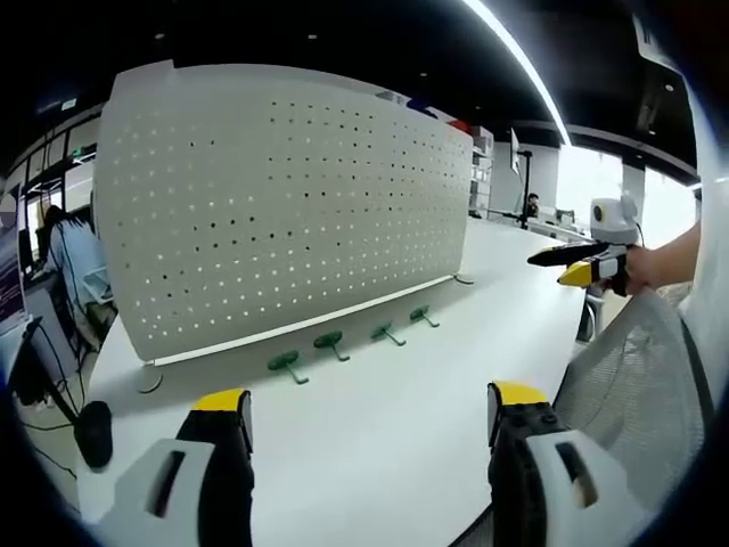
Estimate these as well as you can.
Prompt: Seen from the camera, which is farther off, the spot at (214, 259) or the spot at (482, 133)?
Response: The spot at (482, 133).

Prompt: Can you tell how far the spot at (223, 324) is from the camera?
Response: 29.3 cm.

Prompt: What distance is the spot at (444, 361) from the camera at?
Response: 31.2 cm.

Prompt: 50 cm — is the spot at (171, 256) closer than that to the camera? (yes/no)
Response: Yes.

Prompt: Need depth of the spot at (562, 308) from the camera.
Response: 45.0 cm.

